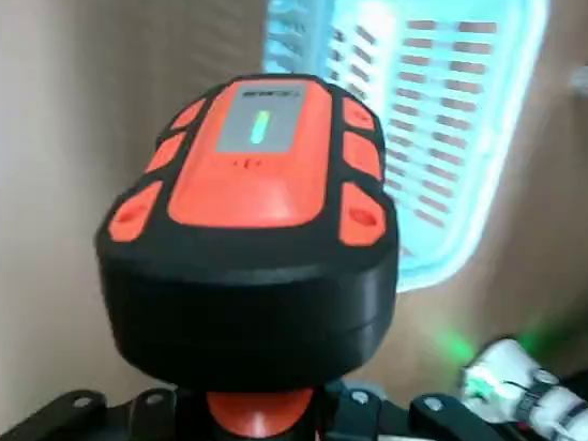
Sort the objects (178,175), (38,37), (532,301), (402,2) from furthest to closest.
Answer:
(532,301), (402,2), (38,37), (178,175)

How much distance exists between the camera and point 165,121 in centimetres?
44.1

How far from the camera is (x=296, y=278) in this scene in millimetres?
69

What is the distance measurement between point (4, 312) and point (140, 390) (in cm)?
20.4

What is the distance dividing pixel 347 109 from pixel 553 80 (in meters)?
0.694

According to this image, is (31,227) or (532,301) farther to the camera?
(532,301)

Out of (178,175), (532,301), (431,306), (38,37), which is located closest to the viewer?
(178,175)

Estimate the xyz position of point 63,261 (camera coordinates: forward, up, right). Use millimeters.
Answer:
(456, -46, -254)

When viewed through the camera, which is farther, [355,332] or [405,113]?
[405,113]

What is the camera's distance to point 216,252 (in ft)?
0.237

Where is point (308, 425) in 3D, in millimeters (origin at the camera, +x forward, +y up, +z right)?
(112, -56, 4)

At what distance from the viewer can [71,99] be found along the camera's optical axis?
1.302ft

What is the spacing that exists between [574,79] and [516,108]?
1.186ft

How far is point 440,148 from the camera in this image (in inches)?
19.02

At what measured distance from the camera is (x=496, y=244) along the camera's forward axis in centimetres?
76.5

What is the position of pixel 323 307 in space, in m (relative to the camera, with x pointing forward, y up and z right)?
(0.071, -0.015, 0.005)

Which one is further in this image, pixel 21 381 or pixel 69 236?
pixel 21 381

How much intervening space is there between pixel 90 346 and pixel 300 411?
489 mm

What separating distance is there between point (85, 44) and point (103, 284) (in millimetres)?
385

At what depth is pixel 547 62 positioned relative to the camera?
63.2cm

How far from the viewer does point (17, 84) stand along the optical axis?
1.229 feet

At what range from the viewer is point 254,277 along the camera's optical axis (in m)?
0.068

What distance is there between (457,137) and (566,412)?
654mm
